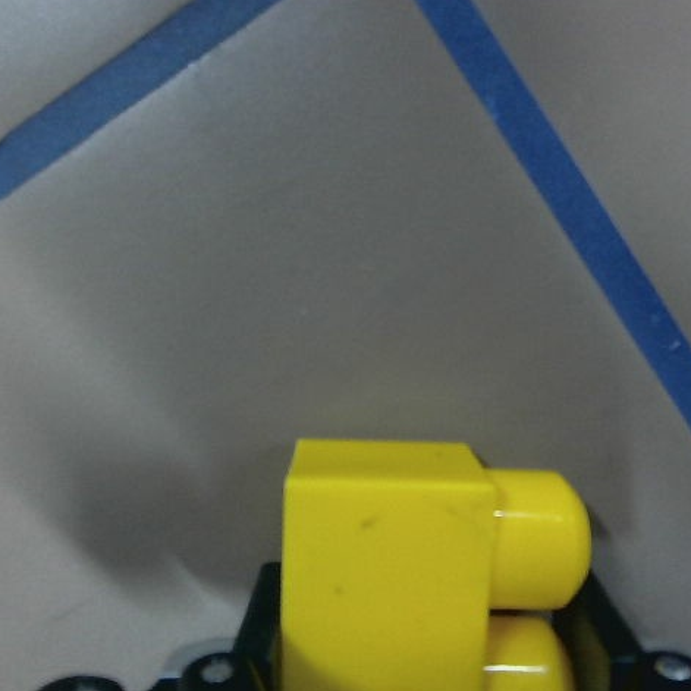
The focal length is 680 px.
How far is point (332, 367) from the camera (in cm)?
15.0
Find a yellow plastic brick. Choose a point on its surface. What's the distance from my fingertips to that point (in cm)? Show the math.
Where the fingertips would meet: pixel (432, 594), depth ~ 16.0 cm
Yellow plastic brick: pixel (385, 569), depth ~ 11.6 cm
Forward = object depth - fingertip depth = 11.6 - 16.0 = -4.4 cm
Right of the fingertips ~ -1.1 cm
Down from the fingertips ~ -2.0 cm
Straight-line distance = sqrt(forward**2 + right**2 + down**2) = sqrt((-4.4)**2 + (-1.1)**2 + (-2.0)**2) = 5.0 cm
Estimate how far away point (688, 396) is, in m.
0.155
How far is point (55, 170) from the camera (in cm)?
14.3
